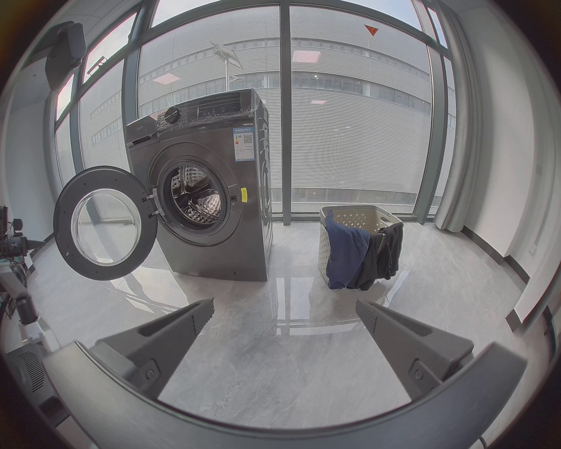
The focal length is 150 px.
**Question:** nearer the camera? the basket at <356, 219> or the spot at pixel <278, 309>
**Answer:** The spot at pixel <278, 309>.

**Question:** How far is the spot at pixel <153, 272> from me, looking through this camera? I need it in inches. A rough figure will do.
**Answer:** Roughly 31 in.

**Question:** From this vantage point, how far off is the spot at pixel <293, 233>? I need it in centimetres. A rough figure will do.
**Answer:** Roughly 121 cm from the viewpoint.

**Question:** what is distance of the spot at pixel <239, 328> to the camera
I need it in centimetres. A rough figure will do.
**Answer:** Roughly 55 cm from the viewpoint.

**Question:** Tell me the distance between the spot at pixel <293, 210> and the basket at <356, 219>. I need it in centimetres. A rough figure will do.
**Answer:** Best guess: 69 cm.

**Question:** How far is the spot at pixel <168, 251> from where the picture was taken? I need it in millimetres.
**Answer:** 703 mm from the camera.

